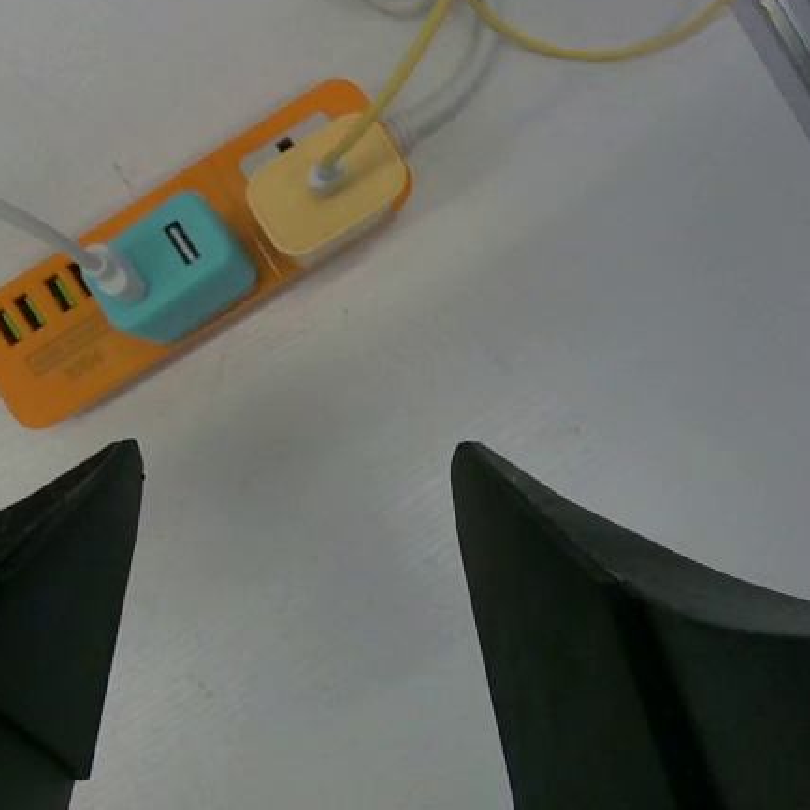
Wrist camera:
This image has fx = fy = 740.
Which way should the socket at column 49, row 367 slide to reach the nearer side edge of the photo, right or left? Left.
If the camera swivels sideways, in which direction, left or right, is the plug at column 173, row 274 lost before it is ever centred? Right.
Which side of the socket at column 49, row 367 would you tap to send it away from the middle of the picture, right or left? Right.
